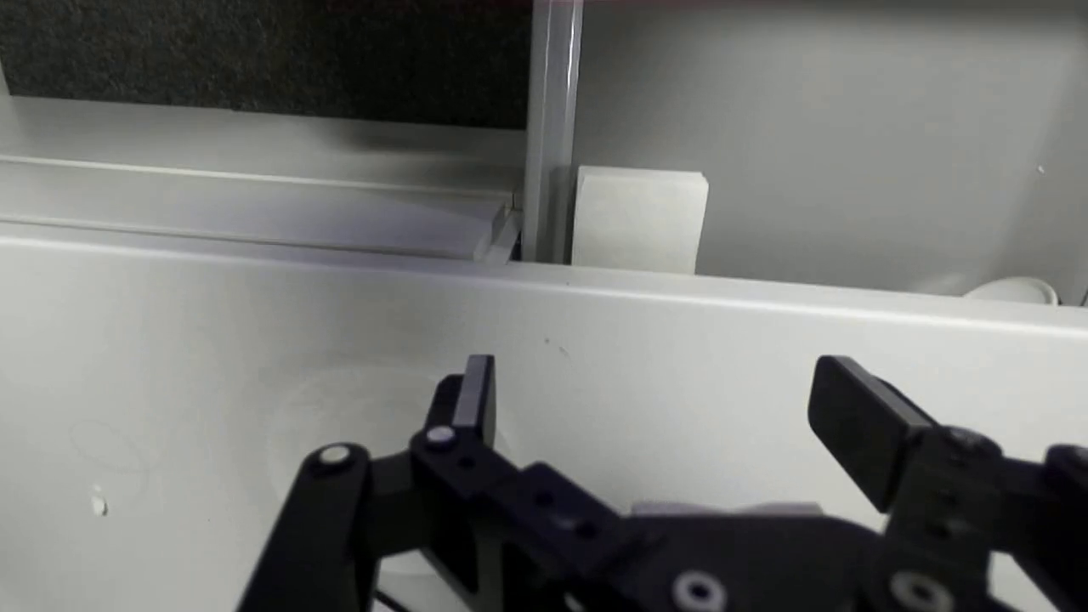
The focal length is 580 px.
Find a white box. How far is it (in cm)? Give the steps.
Position in the image: (639, 221)
Edge pixels: (573, 214), (702, 224)
Apparent span = sqrt((702 - 573)^2 + (224 - 214)^2) = 129 px
Real span: about 10.8 cm
Distance from the camera = focal length * real span / apparent span = 580 * 10.8 / 129 = 48.6 cm
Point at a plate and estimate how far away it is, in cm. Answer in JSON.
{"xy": [340, 416], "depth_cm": 41.5}
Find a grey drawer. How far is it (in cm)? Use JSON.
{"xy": [815, 144], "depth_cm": 48.8}
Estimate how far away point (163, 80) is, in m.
1.181
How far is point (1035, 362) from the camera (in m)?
0.354
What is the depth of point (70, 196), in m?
0.523
